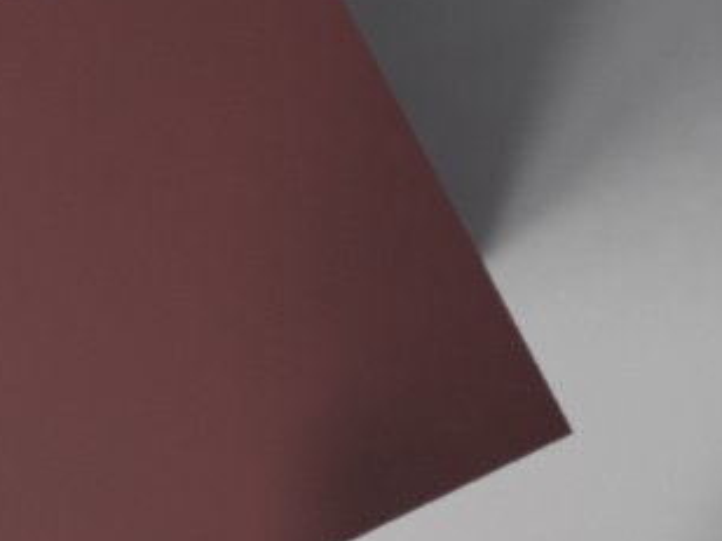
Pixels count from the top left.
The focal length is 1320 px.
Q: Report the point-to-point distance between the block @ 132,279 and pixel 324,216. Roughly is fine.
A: 2cm
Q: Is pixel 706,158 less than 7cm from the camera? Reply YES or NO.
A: NO
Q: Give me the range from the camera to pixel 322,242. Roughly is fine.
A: 12cm
